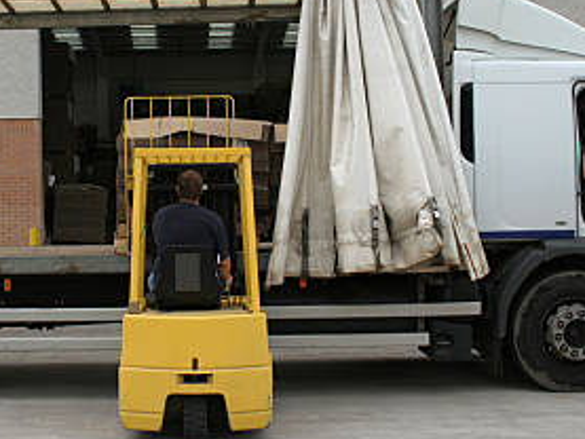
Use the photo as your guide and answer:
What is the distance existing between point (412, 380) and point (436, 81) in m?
2.97

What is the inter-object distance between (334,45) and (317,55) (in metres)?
0.16

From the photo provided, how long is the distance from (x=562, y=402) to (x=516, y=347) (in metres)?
0.55

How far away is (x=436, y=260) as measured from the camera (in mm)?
7595

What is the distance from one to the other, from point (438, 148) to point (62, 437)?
3.58 meters

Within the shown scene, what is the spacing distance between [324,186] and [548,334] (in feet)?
7.47

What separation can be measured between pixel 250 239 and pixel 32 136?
1116 centimetres

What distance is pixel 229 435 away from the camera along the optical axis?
675 cm

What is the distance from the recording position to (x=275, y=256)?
7.40 metres

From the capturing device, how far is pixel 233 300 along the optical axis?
6987 mm

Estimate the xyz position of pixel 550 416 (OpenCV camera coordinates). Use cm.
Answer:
(192, 148, 741)

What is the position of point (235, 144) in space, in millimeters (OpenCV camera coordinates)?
(-467, -611, 7650)

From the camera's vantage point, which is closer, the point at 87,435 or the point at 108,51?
the point at 87,435

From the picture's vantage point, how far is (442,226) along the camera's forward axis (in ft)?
24.2

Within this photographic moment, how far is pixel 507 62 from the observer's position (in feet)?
26.4

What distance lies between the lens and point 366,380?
897 cm

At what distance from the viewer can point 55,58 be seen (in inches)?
691

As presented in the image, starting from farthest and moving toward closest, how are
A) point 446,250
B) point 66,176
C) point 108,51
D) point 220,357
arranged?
1. point 108,51
2. point 66,176
3. point 446,250
4. point 220,357

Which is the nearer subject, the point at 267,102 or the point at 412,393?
the point at 412,393

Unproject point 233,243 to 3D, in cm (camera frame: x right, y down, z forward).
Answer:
(-50, 20, 788)

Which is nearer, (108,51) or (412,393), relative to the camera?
(412,393)

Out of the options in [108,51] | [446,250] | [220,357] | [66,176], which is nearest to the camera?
[220,357]

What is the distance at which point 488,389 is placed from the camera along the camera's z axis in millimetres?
8514
